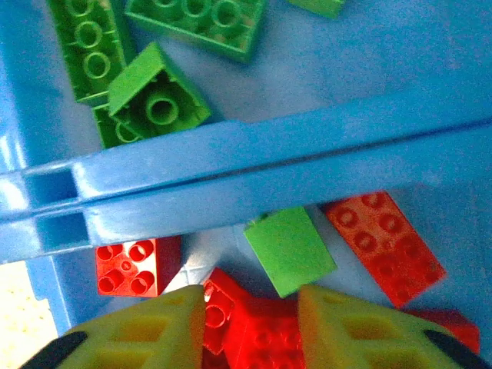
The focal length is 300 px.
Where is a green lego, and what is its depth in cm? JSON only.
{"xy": [287, 245], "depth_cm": 14.5}
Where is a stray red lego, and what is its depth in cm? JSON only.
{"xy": [465, 330], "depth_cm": 16.1}
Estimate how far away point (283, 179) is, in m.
0.07
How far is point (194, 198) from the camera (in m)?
0.07
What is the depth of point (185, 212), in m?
0.07
